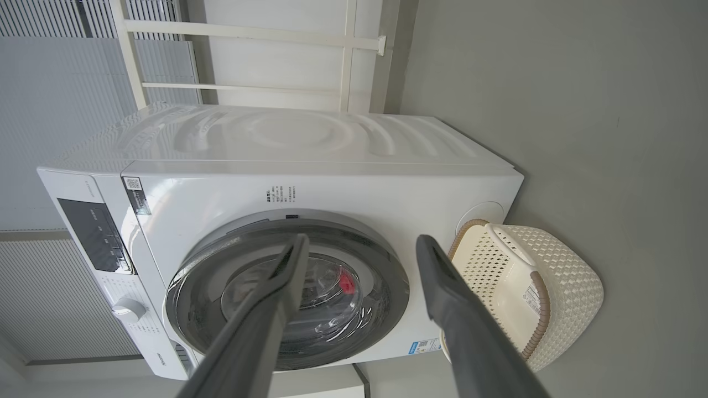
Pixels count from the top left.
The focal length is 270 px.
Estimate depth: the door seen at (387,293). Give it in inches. 23.6
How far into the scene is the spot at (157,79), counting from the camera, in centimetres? 125.3
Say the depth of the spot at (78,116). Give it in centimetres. 129.6
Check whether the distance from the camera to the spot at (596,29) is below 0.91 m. yes
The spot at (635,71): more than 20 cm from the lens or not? yes
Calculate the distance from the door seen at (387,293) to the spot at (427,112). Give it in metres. 0.711
